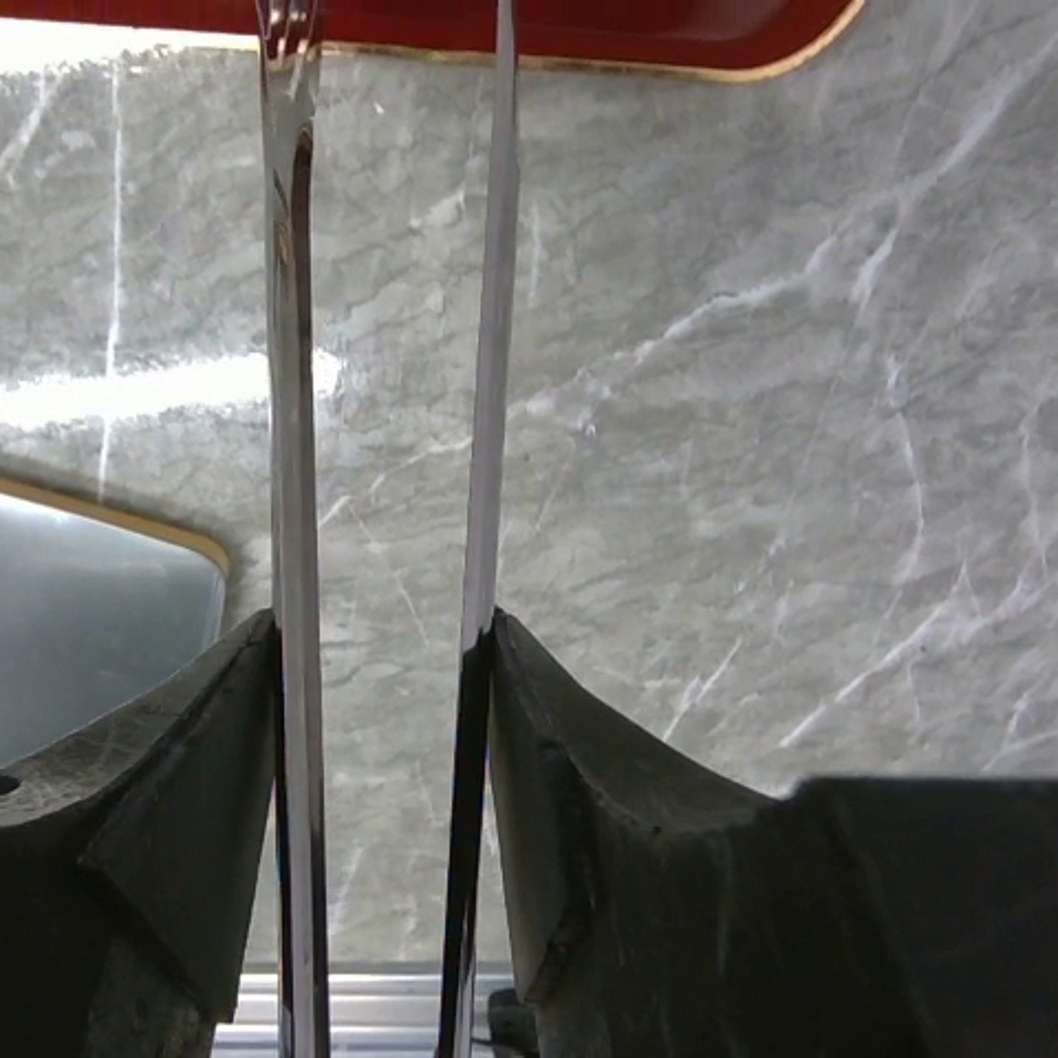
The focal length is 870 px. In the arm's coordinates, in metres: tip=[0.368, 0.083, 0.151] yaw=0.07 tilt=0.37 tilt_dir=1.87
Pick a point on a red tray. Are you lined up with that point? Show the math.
Red tray: pixel (702, 38)
Where the gripper would land: (440, 362)
Error right in the image ≈ 0.065 m
Error up in the image ≈ 0.089 m
Image right, in the arm's axes = (cos(yaw), sin(yaw)) = (cos(0.07), sin(0.07)) = (0.998, 0.070)
Image up, in the arm's axes = (-sin(yaw), cos(yaw)) = (-0.070, 0.998)
Move = error right · image right + error up · image up = 0.065 · (0.998, 0.070) + 0.089 · (-0.070, 0.998) = (0.059, 0.093) m
New position = tip + move = (0.368, 0.083) + (0.059, 0.093) = (0.427, 0.176) m
Length of the move = √(0.059² + 0.093²) = 0.110 m
Lined up (within 0.02 m)? 0.110 ≥ 0.02, so no
